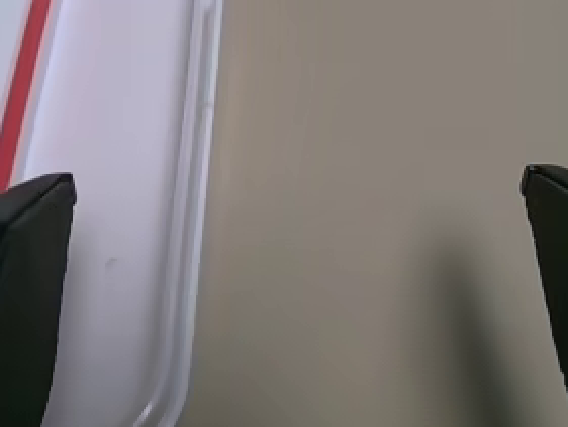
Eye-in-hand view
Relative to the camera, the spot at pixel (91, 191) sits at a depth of 15.3 cm.
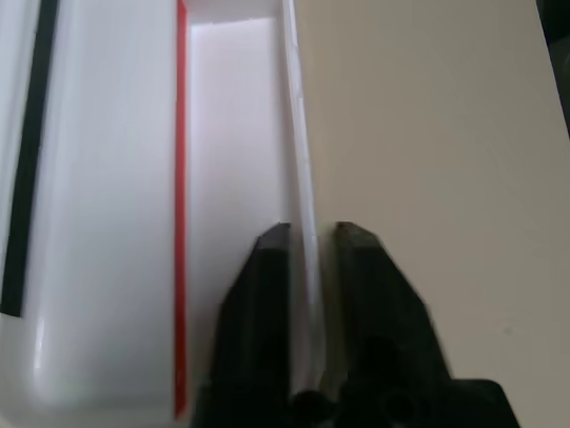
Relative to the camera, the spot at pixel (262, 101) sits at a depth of 13.8 cm.
